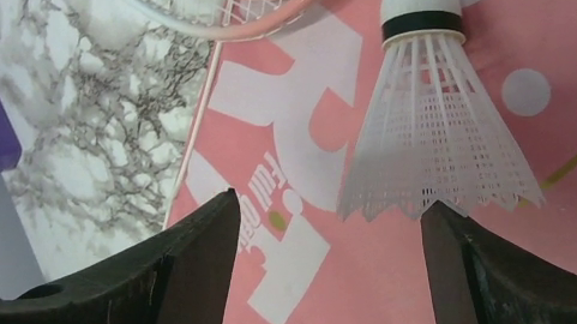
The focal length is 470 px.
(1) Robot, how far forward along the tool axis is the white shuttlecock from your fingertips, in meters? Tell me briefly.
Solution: 0.010m along the approach axis.
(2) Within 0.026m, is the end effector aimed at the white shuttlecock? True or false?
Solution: False.
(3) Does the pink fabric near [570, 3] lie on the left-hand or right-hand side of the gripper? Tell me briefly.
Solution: I'm going with right.
